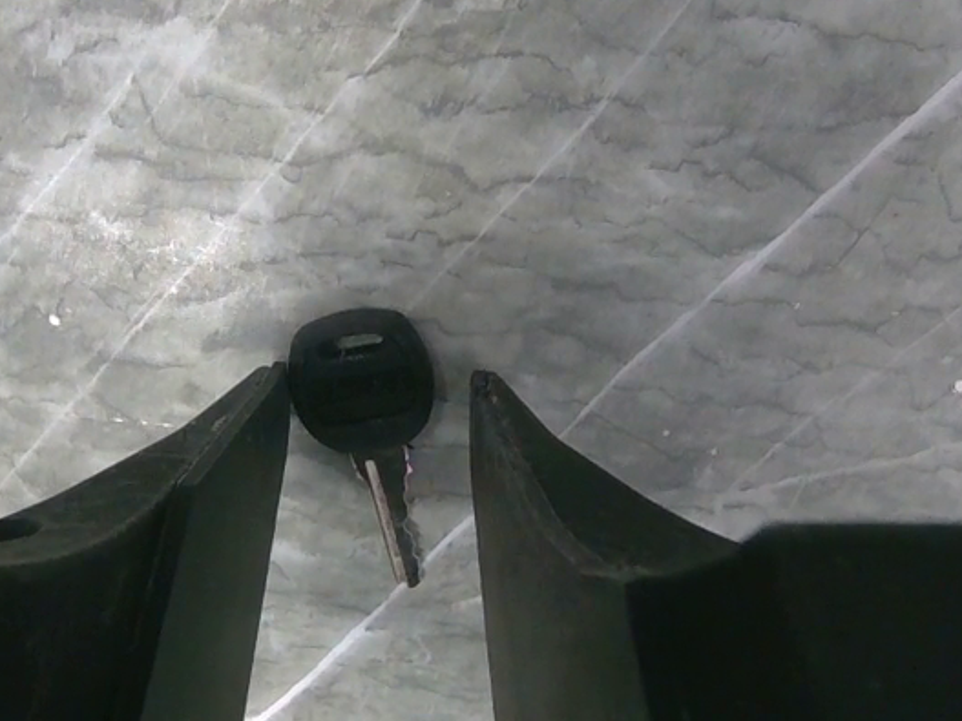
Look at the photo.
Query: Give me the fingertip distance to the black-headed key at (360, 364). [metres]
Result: The black-headed key at (360, 364) is 0.008 metres away.
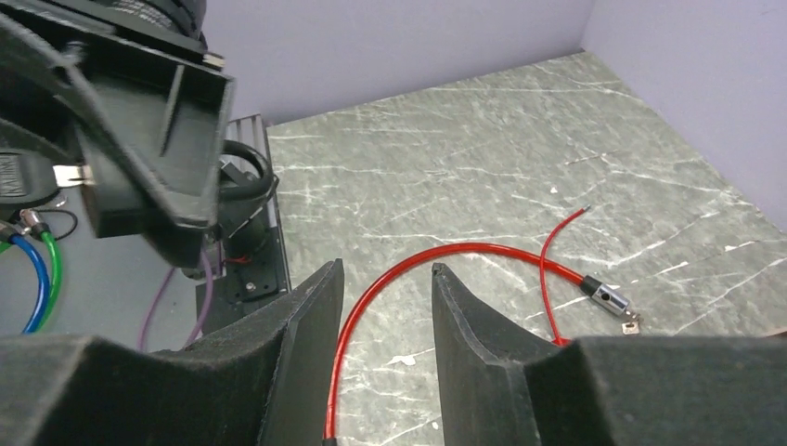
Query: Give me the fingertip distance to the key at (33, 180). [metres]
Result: The key at (33, 180) is 0.138 metres away.
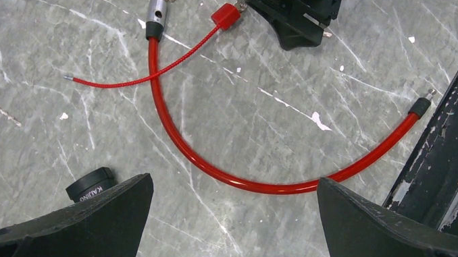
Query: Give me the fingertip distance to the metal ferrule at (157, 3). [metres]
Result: The metal ferrule at (157, 3) is 0.369 metres away.
